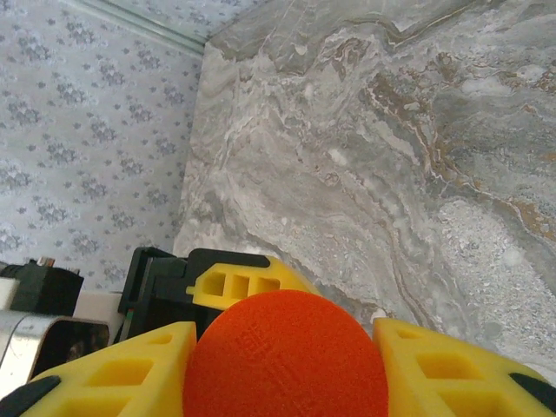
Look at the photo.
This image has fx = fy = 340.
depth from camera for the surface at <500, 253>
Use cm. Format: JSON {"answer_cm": 24.9}
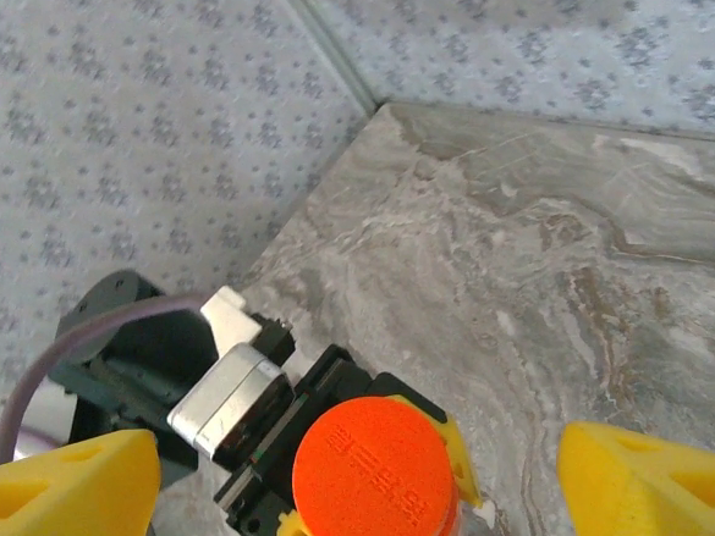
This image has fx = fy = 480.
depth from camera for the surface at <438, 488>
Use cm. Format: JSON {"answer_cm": 14.2}
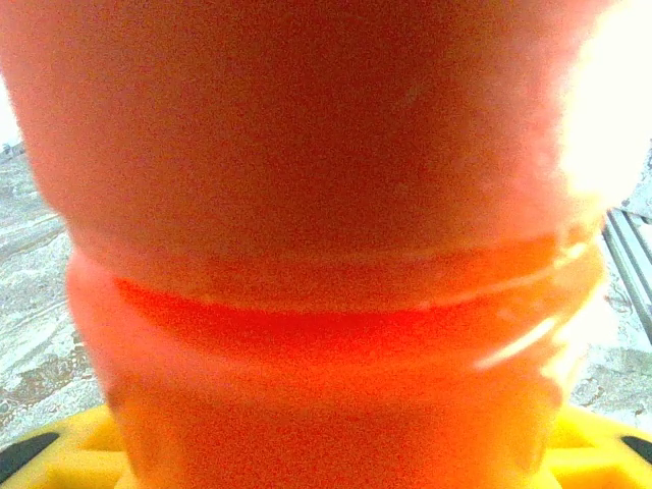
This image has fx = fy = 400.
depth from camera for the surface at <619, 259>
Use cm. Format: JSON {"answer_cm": 52.1}
